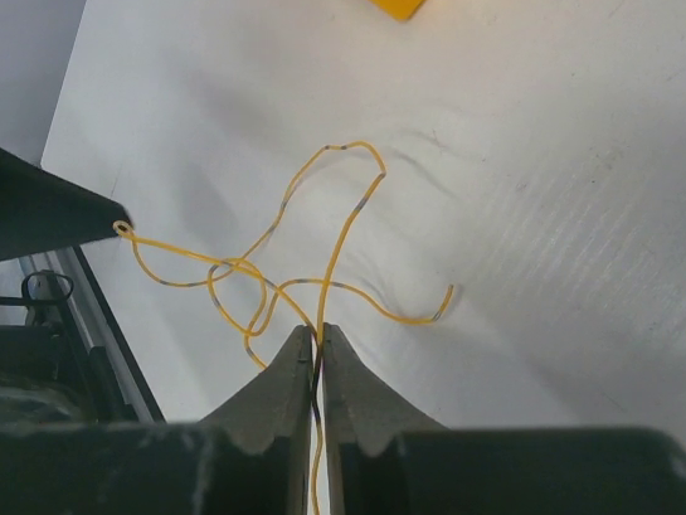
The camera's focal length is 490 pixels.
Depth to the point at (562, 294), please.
0.144m
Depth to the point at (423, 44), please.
0.189m
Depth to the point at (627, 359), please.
0.131m
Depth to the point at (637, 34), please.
0.140m
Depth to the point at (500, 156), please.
0.163m
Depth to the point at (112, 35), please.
0.416m
